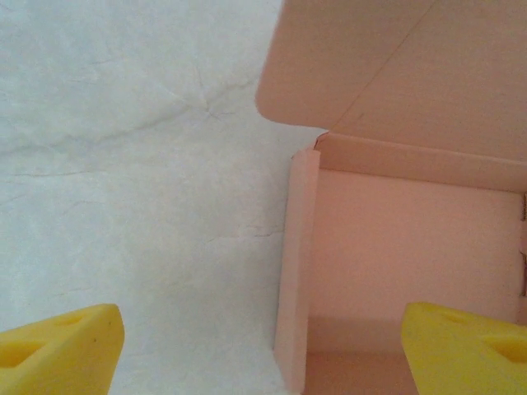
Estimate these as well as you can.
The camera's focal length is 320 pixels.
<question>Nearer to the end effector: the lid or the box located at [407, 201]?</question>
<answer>lid</answer>
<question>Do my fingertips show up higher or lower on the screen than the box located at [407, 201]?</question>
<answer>lower</answer>
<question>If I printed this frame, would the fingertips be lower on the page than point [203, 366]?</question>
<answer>no</answer>
